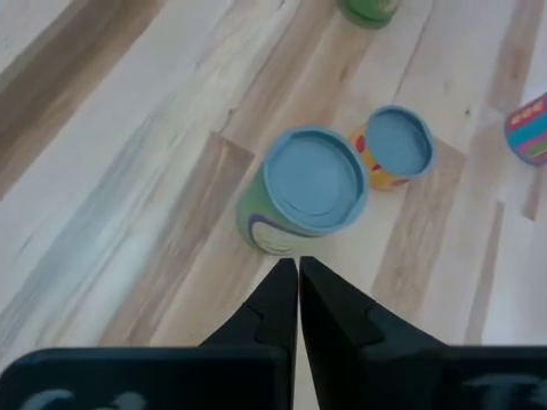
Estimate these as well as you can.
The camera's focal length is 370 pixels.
From the camera's view, to which side is the orange can near <392, 142> displaced from the gripper, right or left?
Right
If the orange can near <392, 142> and the tall can near <306, 194> got mixed up and traded places, where would the orange can near <392, 142> sit relative to the tall can near <306, 194> afterward, left or right?
Left
